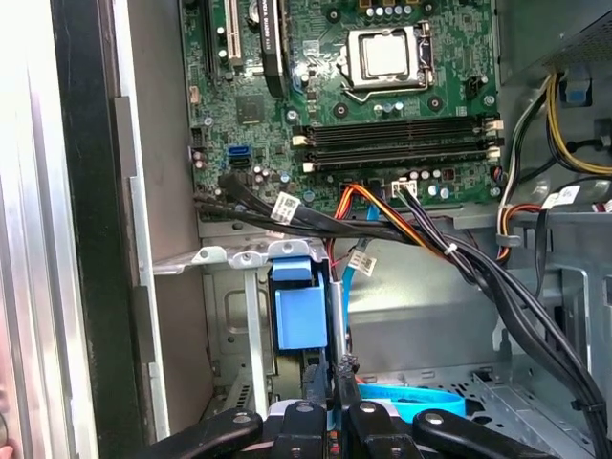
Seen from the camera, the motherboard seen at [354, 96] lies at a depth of 11.7 inches.
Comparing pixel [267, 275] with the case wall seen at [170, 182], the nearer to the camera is pixel [267, 275].
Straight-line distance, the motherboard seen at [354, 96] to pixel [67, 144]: 8.4 inches.
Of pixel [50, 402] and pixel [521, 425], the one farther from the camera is pixel [50, 402].
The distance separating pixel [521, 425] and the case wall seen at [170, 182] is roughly 11.0 inches.
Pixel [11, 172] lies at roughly 12.5 inches from the camera.
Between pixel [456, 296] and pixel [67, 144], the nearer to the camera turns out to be pixel [67, 144].
